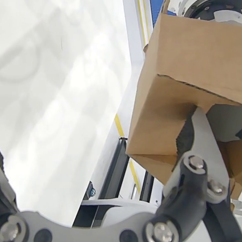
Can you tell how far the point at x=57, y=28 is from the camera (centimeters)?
28.1 cm
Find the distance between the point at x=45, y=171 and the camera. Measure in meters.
0.300 m
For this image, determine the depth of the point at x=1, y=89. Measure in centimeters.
20.2 cm
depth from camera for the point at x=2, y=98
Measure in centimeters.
20.5 cm
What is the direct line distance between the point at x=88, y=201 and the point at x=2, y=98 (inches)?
28.1 in
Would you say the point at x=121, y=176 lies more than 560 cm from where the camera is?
no
